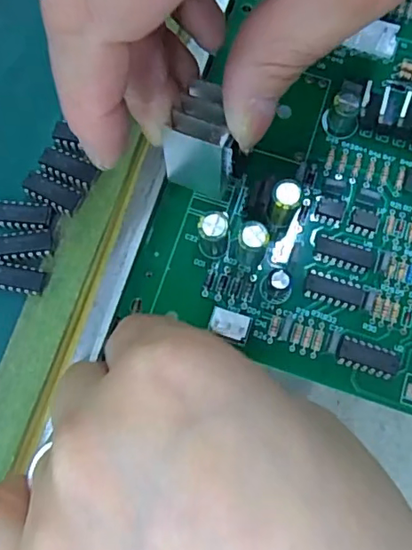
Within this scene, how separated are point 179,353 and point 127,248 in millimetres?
79

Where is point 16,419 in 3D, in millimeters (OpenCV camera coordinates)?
(-55, 41, 161)

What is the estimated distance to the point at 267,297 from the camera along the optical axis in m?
0.18

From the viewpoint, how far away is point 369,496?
96mm

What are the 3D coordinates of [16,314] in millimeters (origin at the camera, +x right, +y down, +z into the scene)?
(-58, 12, 169)

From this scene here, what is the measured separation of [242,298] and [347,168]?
0.196ft

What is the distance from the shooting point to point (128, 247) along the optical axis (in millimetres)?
180

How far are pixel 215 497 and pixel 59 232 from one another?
107mm

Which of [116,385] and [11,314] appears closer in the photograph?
[116,385]

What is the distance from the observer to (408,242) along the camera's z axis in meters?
0.18

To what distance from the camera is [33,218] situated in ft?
0.55

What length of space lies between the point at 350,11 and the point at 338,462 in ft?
0.32

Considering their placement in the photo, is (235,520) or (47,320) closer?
(235,520)

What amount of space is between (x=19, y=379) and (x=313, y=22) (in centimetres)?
12.7

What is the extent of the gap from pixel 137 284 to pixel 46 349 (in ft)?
0.12

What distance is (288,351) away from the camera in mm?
179

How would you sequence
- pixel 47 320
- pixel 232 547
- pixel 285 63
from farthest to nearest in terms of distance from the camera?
pixel 47 320 > pixel 285 63 > pixel 232 547

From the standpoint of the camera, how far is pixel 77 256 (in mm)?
171

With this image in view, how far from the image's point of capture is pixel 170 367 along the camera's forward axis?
0.10 m

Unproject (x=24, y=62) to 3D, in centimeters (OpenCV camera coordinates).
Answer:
(-6.5, -7.6, 19.2)

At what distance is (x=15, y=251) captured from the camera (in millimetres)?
167

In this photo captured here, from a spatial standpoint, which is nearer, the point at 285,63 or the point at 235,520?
the point at 235,520

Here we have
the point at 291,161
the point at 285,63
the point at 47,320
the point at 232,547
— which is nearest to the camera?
the point at 232,547
